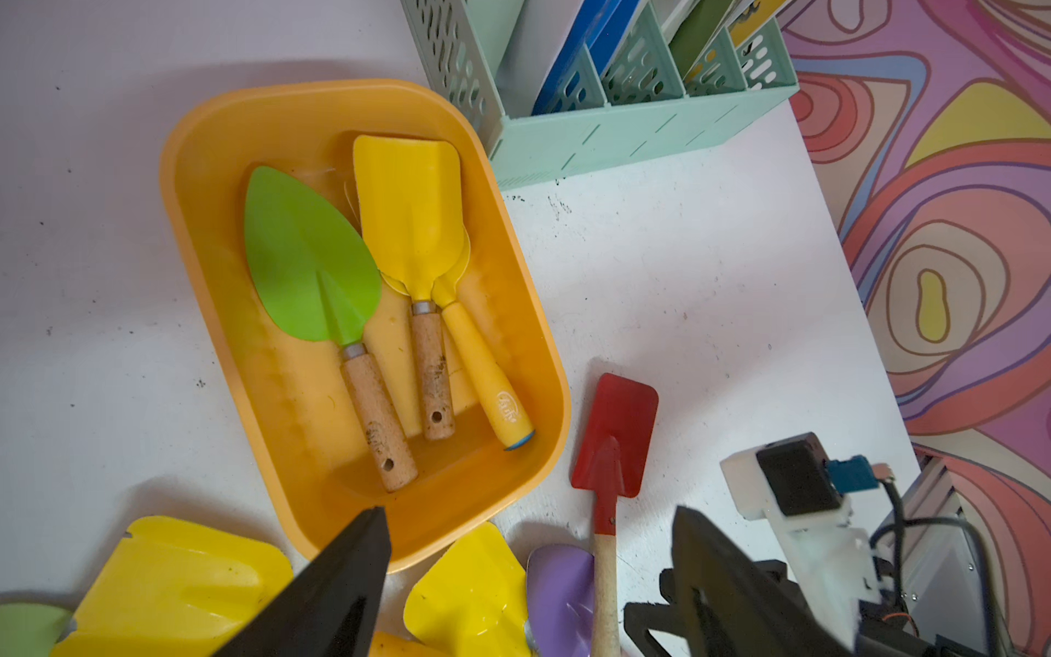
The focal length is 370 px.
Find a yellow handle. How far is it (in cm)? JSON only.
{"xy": [498, 398], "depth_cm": 24.3}
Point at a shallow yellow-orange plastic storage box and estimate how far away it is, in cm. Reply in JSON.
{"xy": [293, 126], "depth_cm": 21.3}
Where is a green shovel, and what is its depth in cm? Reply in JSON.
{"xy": [315, 275], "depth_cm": 22.9}
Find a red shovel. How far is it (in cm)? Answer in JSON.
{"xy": [611, 461], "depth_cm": 30.7}
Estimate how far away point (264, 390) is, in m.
0.195
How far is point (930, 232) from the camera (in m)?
0.472
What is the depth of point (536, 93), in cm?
25.7
